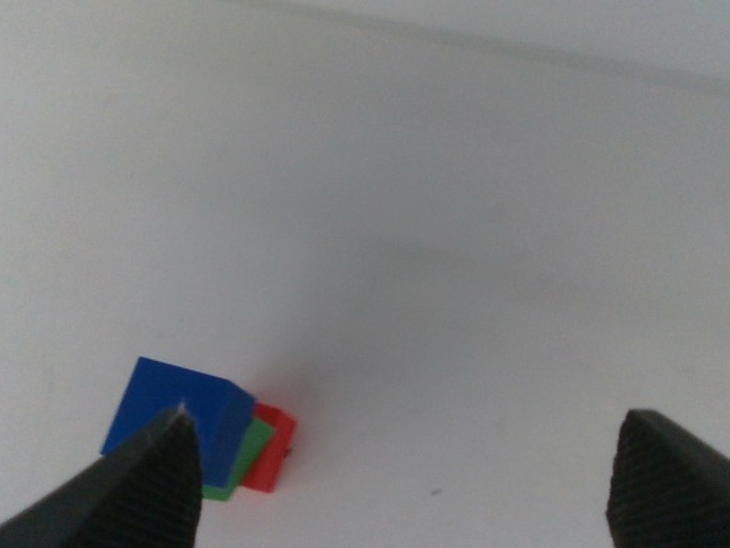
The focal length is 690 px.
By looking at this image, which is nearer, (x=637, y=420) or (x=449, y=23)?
(x=637, y=420)

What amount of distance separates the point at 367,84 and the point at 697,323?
0.31 metres

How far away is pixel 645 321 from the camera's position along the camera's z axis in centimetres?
47.4

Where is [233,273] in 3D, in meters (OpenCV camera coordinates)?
(-0.101, -0.001, 0.525)

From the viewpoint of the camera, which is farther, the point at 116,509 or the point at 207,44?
the point at 207,44

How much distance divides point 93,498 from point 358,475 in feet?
1.27

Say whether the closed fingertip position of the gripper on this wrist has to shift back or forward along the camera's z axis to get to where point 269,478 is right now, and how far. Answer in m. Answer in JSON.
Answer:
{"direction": "forward", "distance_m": 0.325}

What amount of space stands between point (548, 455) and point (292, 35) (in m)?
0.41

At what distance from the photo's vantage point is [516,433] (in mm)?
455

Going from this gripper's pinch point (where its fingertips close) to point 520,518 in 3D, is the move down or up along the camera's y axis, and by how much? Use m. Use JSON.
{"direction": "down", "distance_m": 0.121}

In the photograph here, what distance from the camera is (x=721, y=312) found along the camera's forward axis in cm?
47.1

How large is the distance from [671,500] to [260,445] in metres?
0.34

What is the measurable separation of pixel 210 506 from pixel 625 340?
0.989ft

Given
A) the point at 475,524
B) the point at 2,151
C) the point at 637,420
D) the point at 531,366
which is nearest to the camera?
the point at 637,420

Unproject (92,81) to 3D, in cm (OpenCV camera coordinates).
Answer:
(-24.3, -17.1, 61.3)

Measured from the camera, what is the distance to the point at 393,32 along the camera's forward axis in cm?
59.1

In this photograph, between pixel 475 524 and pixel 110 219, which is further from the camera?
pixel 110 219

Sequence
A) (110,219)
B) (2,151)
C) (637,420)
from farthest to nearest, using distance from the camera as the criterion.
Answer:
(2,151), (110,219), (637,420)

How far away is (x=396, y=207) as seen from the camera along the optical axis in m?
0.53

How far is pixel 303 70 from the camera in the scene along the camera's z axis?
0.59m

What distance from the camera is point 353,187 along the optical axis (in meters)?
0.54

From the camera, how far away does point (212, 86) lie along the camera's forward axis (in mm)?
594

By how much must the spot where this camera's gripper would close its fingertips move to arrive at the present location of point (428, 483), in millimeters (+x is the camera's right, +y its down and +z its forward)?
(35, 104, 331)

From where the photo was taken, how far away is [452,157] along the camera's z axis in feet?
1.77

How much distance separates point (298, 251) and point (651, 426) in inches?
16.93

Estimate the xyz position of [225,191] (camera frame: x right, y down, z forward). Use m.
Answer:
(-0.112, -0.067, 0.553)

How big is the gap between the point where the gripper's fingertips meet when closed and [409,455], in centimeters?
35.1
